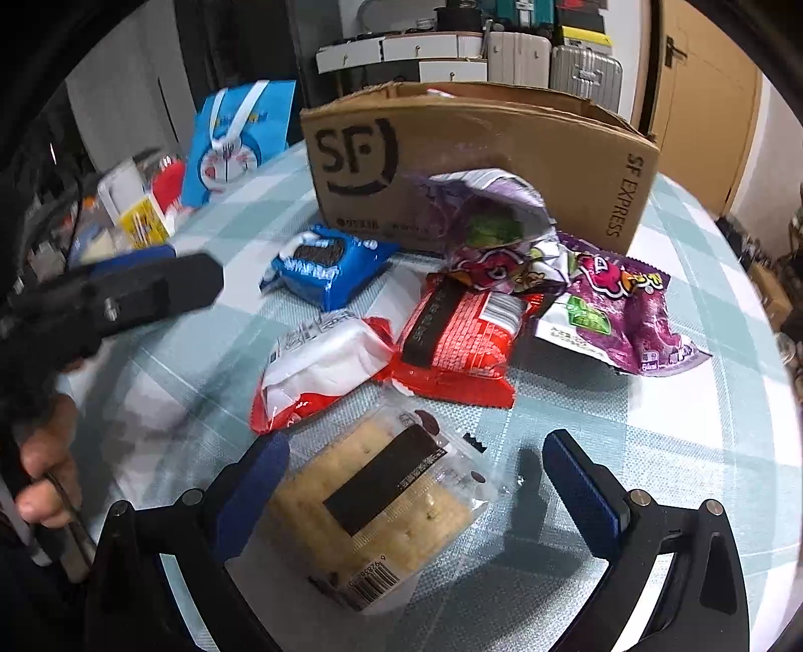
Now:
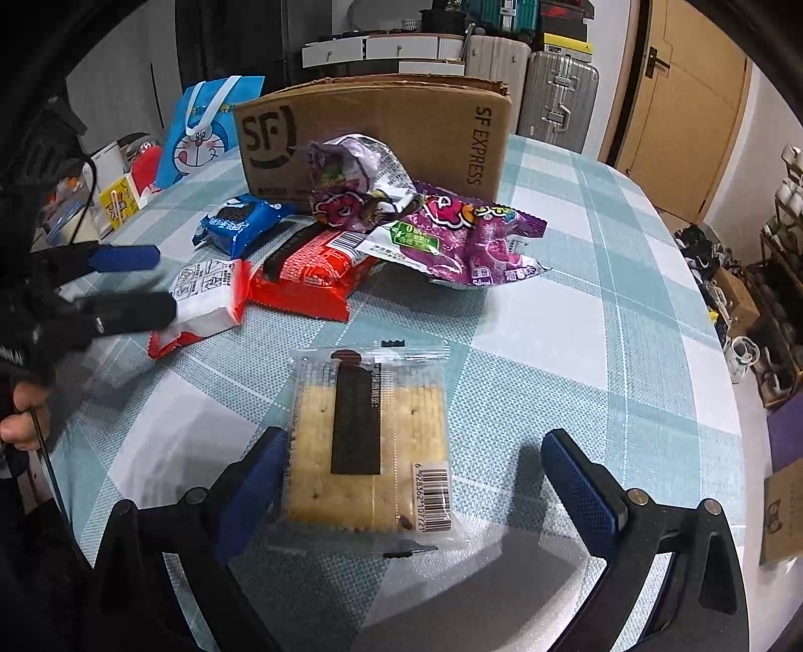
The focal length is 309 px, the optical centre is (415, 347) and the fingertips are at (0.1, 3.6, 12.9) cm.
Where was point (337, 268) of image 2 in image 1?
[503, 350]
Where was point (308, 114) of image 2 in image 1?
[415, 133]
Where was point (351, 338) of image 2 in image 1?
[521, 428]
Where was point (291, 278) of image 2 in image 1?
[451, 367]
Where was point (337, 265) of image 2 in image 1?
[502, 347]
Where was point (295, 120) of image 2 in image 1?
[397, 138]
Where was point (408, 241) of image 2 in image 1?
[584, 322]
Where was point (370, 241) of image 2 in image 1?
[547, 322]
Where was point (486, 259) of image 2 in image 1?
[657, 343]
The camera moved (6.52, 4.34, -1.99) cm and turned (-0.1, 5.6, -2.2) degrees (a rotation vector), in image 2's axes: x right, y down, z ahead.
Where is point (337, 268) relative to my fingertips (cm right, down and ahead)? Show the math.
Match in image 1: (503, 350)
Lens distortion: small
With the camera's turn undone = (503, 350) rotated by (0.1, -5.6, 2.2) degrees = (471, 352)
Disparity in x = 471 - 337 = 134 px
Pixels from centre = 471 - 415 = 56 px
Depth = (focal length * move right - pixels from centre * move ahead) / disparity = (309 * 6.52 - 56 * (-1.99)) / 134 = (2014.68 - (-111.44)) / 134 = 2126.12 / 134 = 15.9 cm
Right of the camera: about -4.2 cm
Down from the camera: about -4.2 cm
From the fingertips = (right, down, depth) - fingertips = (-4.2, -4.2, 15.9) - (0.1, 3.6, 12.9) = (-4.3, -7.8, 3.0) cm
Between the fingers? no
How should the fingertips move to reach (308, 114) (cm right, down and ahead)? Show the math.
Match in image 1: (415, 133)
Lens distortion: too large to triangulate
Estimated depth: about 15.6 cm
Right of the camera: about -7.3 cm
Down from the camera: about -15.8 cm
From the fingertips = (right, down, depth) - fingertips = (-7.3, -15.8, 15.6) - (0.1, 3.6, 12.9) = (-7.4, -19.4, 2.7) cm
Between the fingers? no
